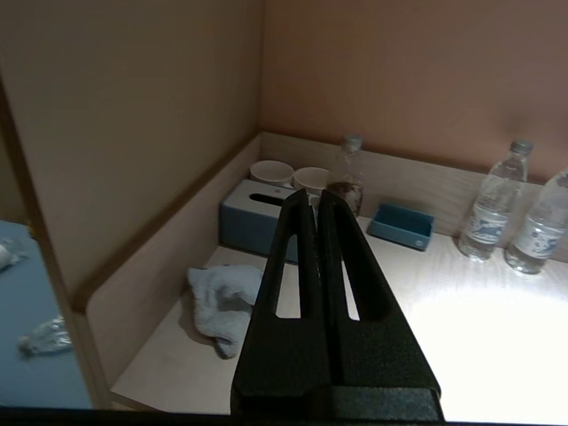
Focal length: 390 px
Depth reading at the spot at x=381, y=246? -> The camera is separated from the spot at x=381, y=246 by 75 cm.
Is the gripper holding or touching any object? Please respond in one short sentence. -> The gripper does not appear to be holding anything.
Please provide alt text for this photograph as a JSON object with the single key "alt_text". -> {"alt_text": "A black robotic gripper above a pale tabletop with a cloth, a tissue box, cups, a small blue tray and clear plastic bottles."}
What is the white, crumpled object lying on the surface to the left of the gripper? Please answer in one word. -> Cloth
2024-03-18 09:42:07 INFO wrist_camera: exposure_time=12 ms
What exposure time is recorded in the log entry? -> 12 ms
